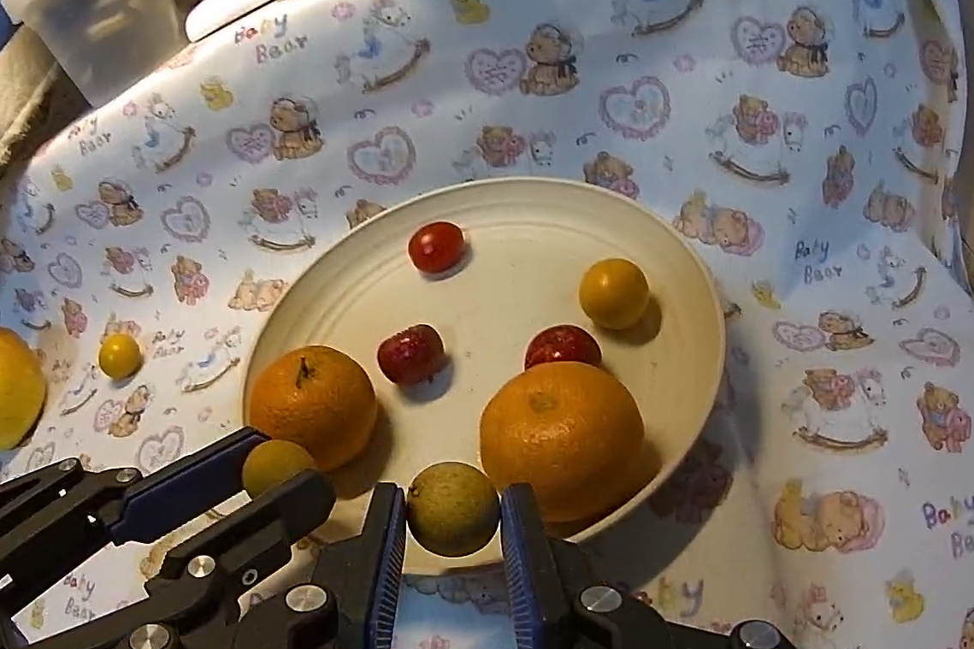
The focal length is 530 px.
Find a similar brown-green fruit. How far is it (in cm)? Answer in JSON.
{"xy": [453, 522], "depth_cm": 11.6}
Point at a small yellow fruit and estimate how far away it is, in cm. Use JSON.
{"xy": [121, 356], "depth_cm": 28.0}
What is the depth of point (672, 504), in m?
0.16
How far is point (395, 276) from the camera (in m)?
0.26
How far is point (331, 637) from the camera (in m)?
0.07
